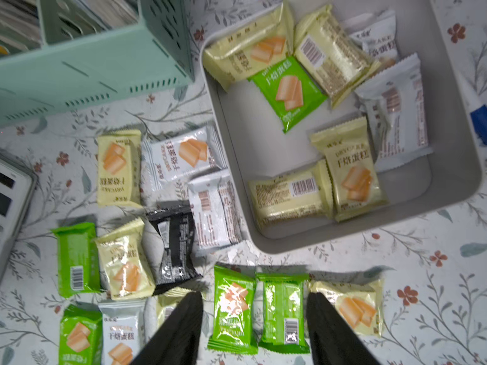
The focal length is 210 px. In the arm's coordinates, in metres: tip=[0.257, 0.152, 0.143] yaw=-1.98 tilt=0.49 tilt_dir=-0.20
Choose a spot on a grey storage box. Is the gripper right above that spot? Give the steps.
Grey storage box: at (271, 152)
Going straight down, the gripper lands at: (268, 249)
Gap right in the picture ≈ -0.001 m
Gap up in the picture ≈ 0.086 m
Picture right, in the arm's axes = (cos(yaw), sin(yaw)) = (cos(-1.98), sin(-1.98)) = (-0.398, -0.917)
Picture up, in the arm's axes = (-sin(yaw), cos(yaw)) = (0.917, -0.398)
Move = gap right × picture right + gap up × picture up = -0.001 × (-0.398, -0.917) + 0.086 × (0.917, -0.398) = (0.079, -0.033) m
New position = tip + move = (0.257, 0.152) + (0.079, -0.033) = (0.336, 0.119) m
Length of the move = √(0.079² + (-0.033)²) = 0.086 m
Lined up (within 0.02 m)? 0.086 ≥ 0.02, so no
